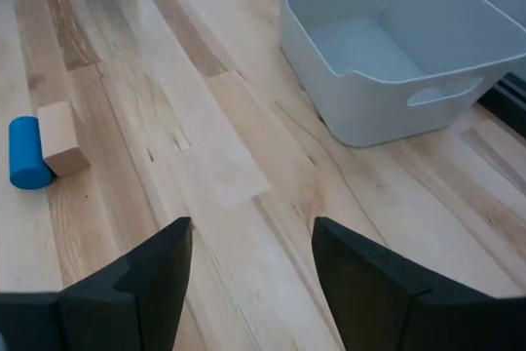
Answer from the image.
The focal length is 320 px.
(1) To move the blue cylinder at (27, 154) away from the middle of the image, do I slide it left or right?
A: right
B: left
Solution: B
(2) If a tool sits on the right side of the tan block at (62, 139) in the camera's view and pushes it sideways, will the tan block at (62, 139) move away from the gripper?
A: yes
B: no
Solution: A
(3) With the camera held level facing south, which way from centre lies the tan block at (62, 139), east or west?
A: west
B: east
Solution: B
